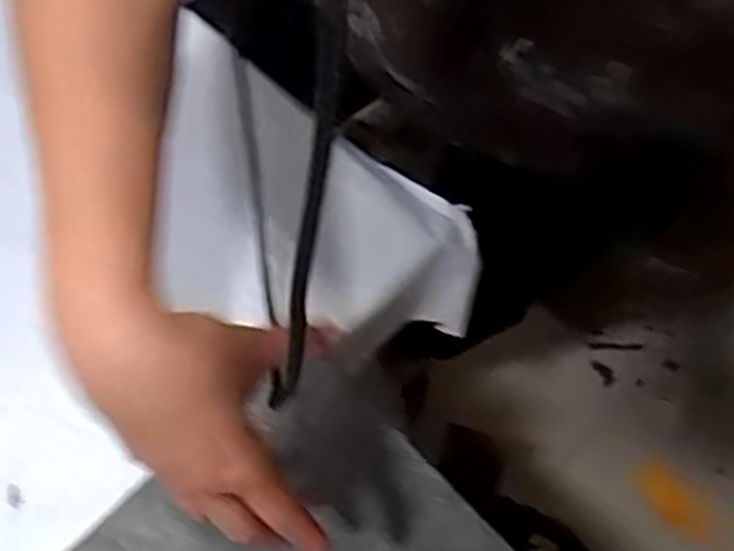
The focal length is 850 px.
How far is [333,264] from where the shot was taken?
66.4 cm

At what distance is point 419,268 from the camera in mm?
690

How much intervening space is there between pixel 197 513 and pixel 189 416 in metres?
0.093

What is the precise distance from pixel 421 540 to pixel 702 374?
1.032 metres

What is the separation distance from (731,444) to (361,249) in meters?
1.059

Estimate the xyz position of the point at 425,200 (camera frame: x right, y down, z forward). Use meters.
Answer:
(0.039, -0.056, 0.697)

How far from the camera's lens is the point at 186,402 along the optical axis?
0.335 m

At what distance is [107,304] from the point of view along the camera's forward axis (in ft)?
1.071

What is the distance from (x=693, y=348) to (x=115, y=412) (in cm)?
132.4

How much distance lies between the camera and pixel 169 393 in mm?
333

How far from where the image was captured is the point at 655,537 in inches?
57.75

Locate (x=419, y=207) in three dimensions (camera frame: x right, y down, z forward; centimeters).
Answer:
(3.5, -5.1, 69.2)

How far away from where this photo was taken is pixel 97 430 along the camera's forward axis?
1.925ft

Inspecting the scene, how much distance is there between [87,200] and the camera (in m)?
0.342

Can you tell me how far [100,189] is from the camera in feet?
1.123

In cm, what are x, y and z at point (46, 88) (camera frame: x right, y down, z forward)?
(-14.0, -8.2, 35.9)
